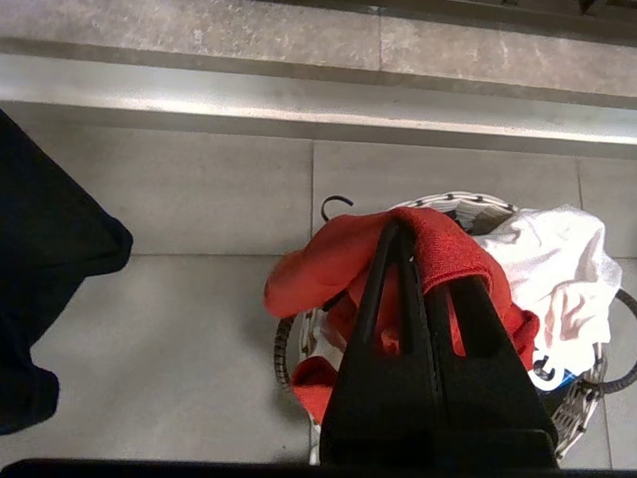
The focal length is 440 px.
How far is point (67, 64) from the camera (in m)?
0.646
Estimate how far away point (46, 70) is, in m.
0.659
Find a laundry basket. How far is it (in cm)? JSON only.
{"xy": [479, 211], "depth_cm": 56.8}
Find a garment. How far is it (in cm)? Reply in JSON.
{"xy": [544, 244], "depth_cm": 53.9}
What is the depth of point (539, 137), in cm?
91.3
